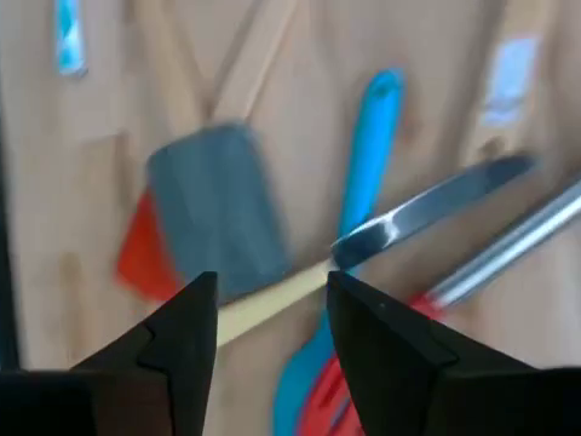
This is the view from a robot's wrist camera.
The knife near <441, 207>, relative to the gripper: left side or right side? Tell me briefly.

The side of the gripper that the knife near <441, 207> is on is the right.

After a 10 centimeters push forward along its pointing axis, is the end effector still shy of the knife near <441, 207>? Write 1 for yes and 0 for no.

0

